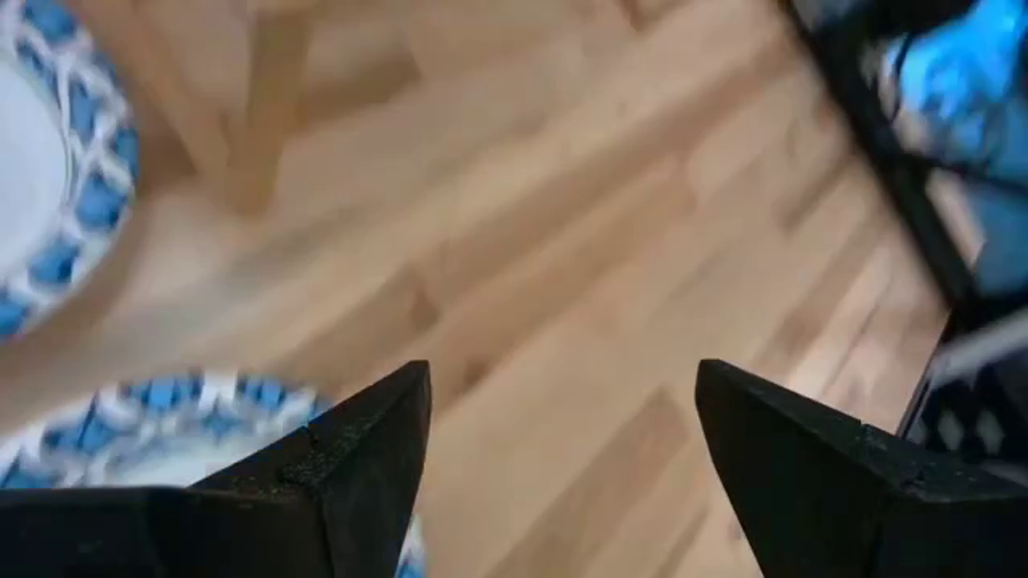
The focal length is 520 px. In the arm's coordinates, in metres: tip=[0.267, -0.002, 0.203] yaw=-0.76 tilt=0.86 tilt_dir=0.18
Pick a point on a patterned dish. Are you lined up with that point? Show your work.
Patterned dish: pixel (69, 138)
Spot straight below the gripper: (320, 429)
Offset right in the image: about -0.122 m
Offset up in the image: about 0.117 m
Image right, in the arm's axes = (cos(yaw), sin(yaw)) = (cos(-0.76), sin(-0.76)) = (0.725, -0.689)
Image up, in the arm's axes = (-sin(yaw), cos(yaw)) = (0.689, 0.725)
Move = offset right * image right + offset up * image up = -0.122 * (0.725, -0.689) + 0.117 * (0.689, 0.725) = (-0.008, 0.169) m
New position = tip + move = (0.267, -0.002) + (-0.008, 0.169) = (0.259, 0.167) m
Distance to move = sqrt((-0.008)^2 + 0.169^2) = 0.169 m
Lined up (within 0.02 m)? 0.169 >= 0.02, so no
